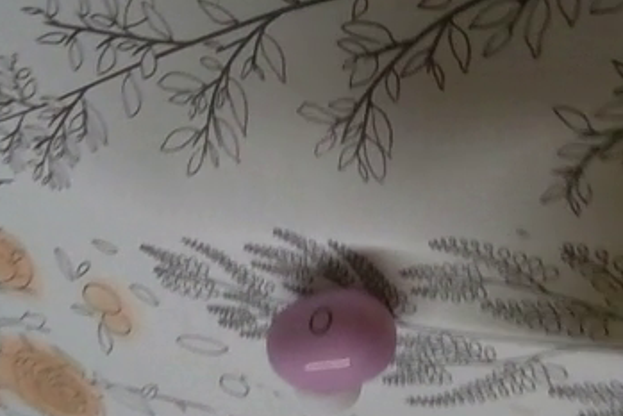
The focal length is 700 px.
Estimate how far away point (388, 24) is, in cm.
8.7
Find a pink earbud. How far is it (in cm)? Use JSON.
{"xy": [329, 343], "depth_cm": 10.5}
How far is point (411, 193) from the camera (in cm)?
10.0
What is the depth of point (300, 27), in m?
0.09
